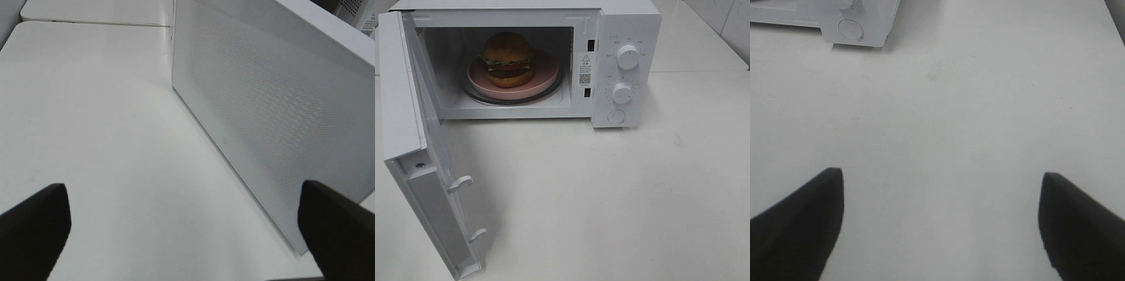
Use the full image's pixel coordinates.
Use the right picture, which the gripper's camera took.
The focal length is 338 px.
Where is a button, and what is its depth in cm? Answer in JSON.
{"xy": [850, 29], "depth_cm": 50.1}
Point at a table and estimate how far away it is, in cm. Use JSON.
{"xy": [1000, 91], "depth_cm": 48.4}
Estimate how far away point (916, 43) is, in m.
0.55
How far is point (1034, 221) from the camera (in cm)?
35.5
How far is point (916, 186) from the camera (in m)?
0.38
